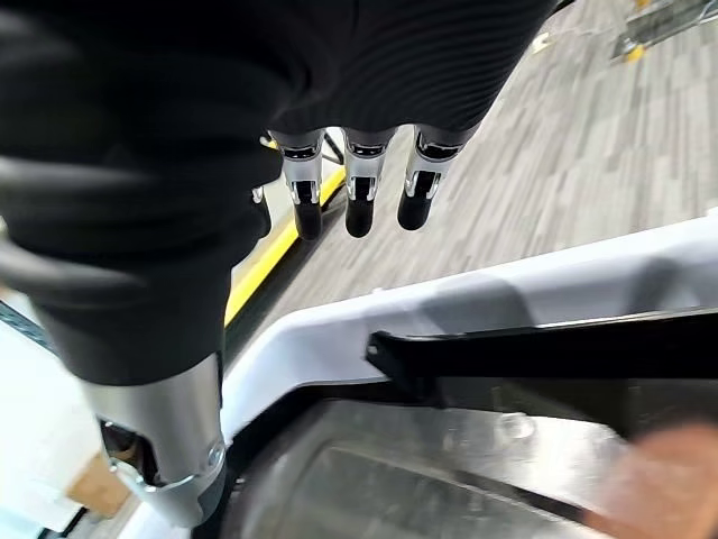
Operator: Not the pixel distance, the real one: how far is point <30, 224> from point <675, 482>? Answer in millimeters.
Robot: 184
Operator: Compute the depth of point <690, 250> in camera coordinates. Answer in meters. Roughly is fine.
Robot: 0.13
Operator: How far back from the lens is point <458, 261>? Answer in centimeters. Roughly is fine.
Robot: 105
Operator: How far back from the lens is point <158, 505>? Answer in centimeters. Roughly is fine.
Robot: 9
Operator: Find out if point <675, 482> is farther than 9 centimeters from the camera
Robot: Yes
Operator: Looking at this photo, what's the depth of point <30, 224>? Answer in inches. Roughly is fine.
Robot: 2
